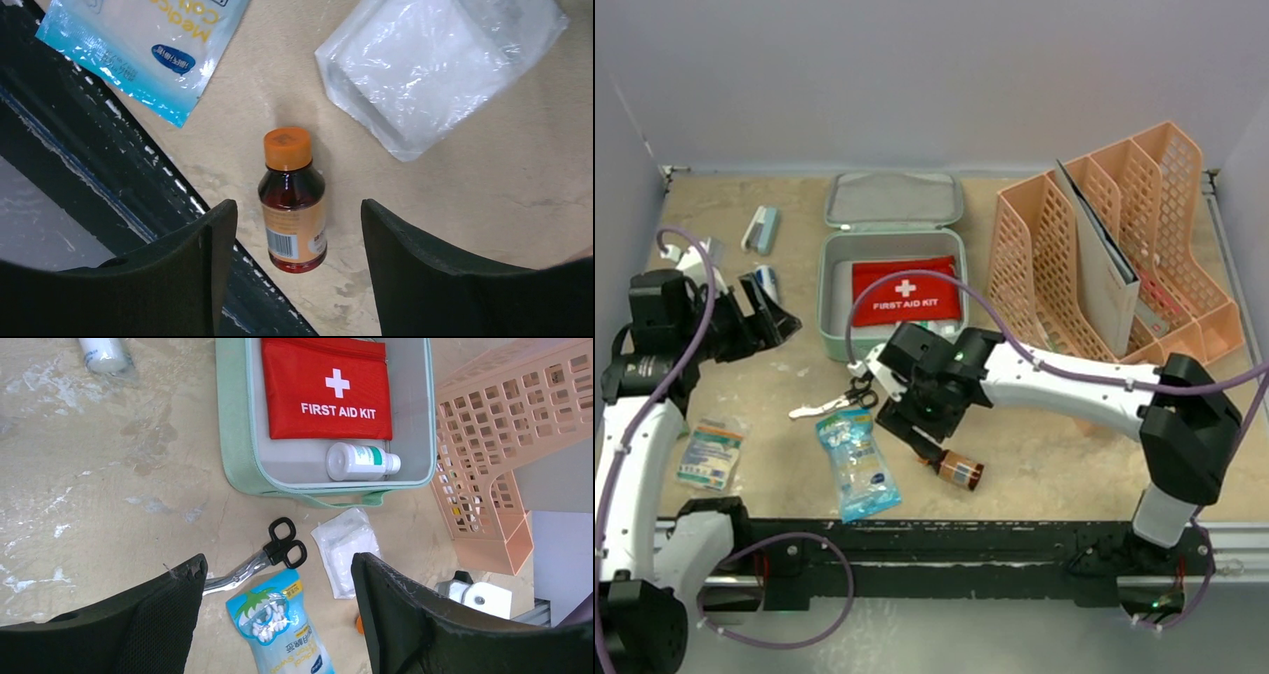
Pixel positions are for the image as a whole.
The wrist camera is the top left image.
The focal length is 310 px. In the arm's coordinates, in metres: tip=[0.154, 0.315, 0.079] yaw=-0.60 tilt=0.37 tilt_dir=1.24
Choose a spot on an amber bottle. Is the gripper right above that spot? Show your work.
Amber bottle: at (292, 203)
Where the gripper would land: (306, 165)
Gap right in the image: about -0.008 m
Gap up in the image: about -0.021 m
Image right, in the arm's axes = (cos(yaw), sin(yaw)) = (cos(-0.60), sin(-0.60)) = (0.825, -0.565)
Image up, in the arm's axes = (-sin(yaw), cos(yaw)) = (0.565, 0.825)
Move = gap right * image right + gap up * image up = -0.008 * (0.825, -0.565) + (-0.021) * (0.565, 0.825) = (-0.018, -0.013) m
Target = tip + move = (0.154, 0.315) + (-0.018, -0.013) = (0.136, 0.302) m
Distance to move = sqrt((-0.018)^2 + (-0.013)^2) = 0.022 m
Lined up (within 0.02 m)? 0.022 >= 0.02, so no
